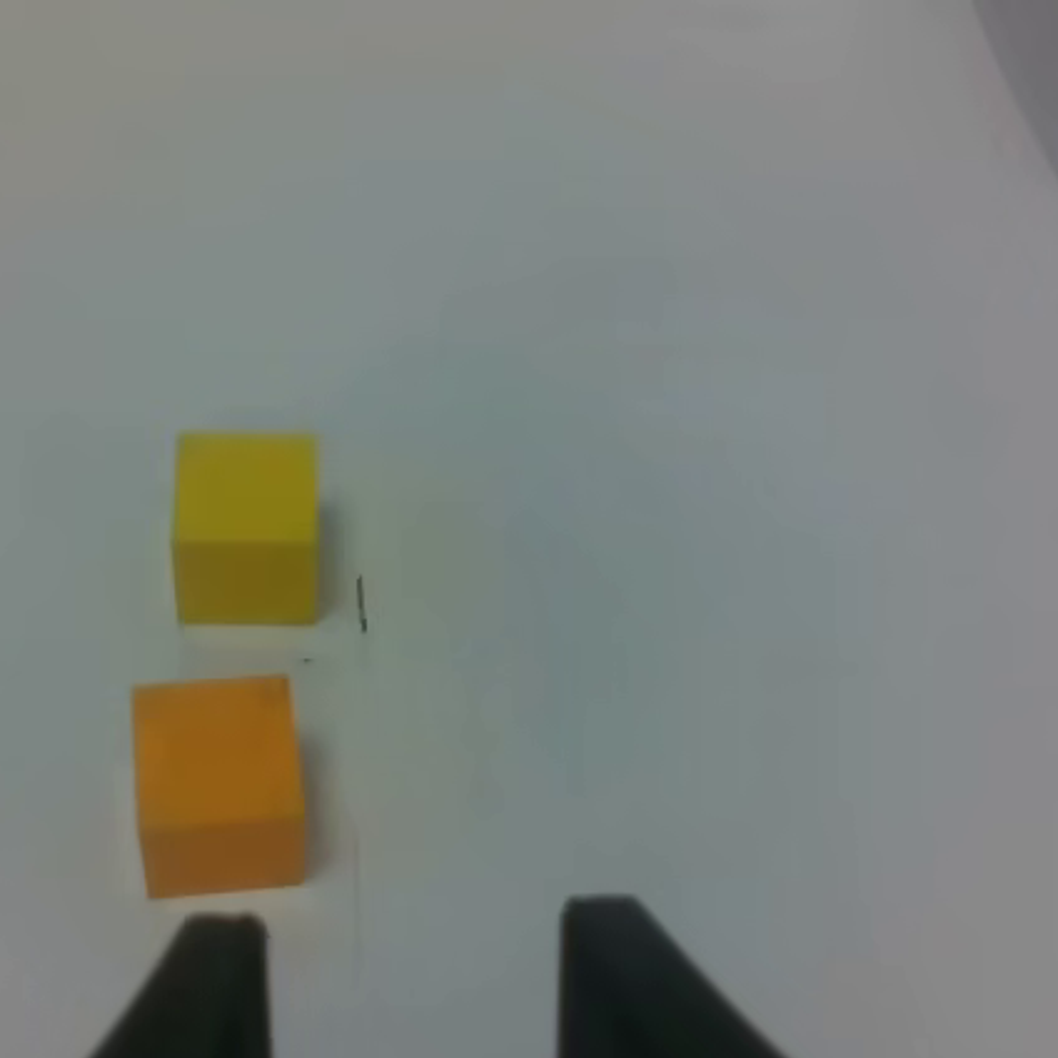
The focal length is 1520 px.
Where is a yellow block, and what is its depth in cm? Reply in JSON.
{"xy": [248, 525], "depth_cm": 39.8}
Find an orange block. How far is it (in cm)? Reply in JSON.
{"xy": [215, 782], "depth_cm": 35.9}
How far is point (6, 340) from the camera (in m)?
0.489
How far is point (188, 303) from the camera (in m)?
0.504
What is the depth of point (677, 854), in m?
0.388
